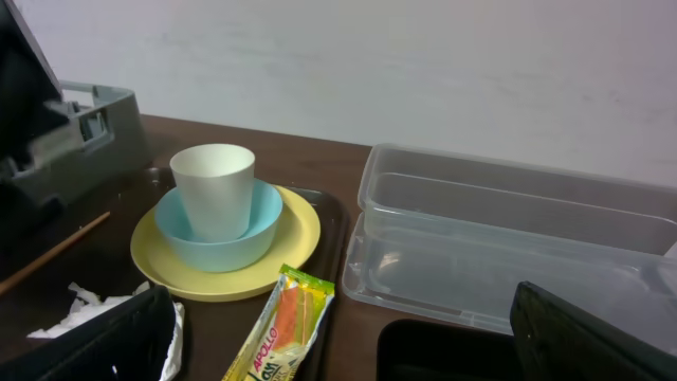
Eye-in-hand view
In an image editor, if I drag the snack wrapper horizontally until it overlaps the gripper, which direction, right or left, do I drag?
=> right
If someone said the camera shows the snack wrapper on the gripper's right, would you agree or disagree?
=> disagree
